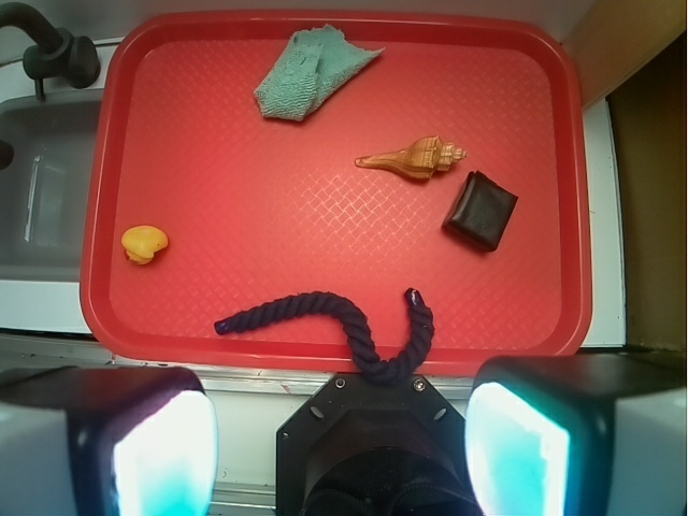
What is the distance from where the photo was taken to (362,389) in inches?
10.45

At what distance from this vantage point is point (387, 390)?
0.867 feet

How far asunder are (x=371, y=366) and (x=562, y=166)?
237mm

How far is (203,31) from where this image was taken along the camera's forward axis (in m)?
0.316

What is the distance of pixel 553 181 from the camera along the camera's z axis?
0.298m

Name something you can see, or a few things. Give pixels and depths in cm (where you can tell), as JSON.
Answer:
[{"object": "yellow duck", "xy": [143, 243], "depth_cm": 28.3}, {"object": "towel", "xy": [306, 70], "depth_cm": 30.2}, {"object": "blue rope", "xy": [344, 323]}]

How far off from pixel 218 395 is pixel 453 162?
276 mm

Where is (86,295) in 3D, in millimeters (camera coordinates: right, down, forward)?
(-201, 27, 286)

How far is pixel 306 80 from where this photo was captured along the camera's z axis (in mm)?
297

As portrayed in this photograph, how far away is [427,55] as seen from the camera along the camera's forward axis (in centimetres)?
31.2

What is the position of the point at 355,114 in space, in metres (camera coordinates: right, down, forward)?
(0.025, -0.130, 0.308)

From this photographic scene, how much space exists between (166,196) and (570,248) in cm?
34.8

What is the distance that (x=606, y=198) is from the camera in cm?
30.1

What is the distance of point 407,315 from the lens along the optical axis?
0.939 ft

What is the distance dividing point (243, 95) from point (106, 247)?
0.592 feet
